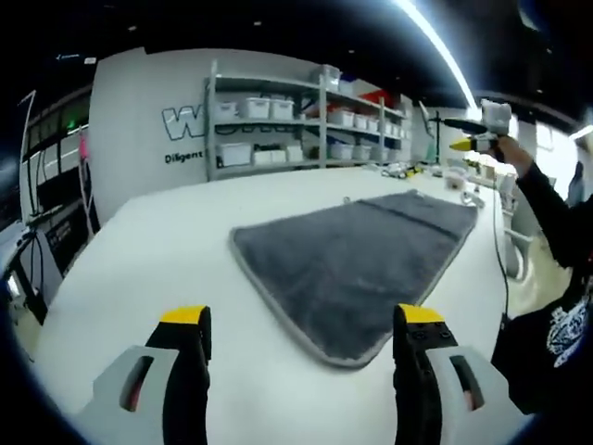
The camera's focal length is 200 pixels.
The image puts the dark grey towel at (353, 260) at a depth of 0.274 metres.
The estimated distance from the spot at pixel (321, 374) to the dark grey towel at (353, 260) is 0.176 metres.
The white table at (157, 260) has a depth from the camera of 0.268 metres.
The straight-line distance between the spot at pixel (226, 262) and the white table at (157, 260) is 0.133 metres.
From where the picture was taken, the spot at pixel (331, 153) is about 3.234 metres away.
Between the spot at pixel (160, 84) and the spot at pixel (318, 371), the one closer to the camera is the spot at pixel (318, 371).
